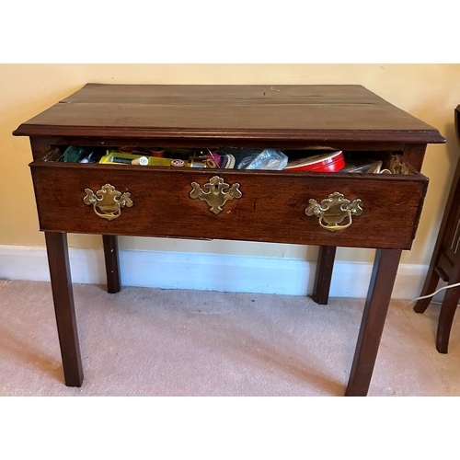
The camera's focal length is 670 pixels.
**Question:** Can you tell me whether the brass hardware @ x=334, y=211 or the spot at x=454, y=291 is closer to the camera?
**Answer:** The brass hardware @ x=334, y=211 is closer.

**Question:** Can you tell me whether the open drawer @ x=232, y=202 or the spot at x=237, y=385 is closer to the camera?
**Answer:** The open drawer @ x=232, y=202 is closer.

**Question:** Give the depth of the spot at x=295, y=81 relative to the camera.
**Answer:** 151.9 centimeters from the camera.

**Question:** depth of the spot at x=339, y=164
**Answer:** Around 122.6 centimeters.

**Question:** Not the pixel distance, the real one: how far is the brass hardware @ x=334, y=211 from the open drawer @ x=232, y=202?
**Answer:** Estimated: 17.9 centimeters.

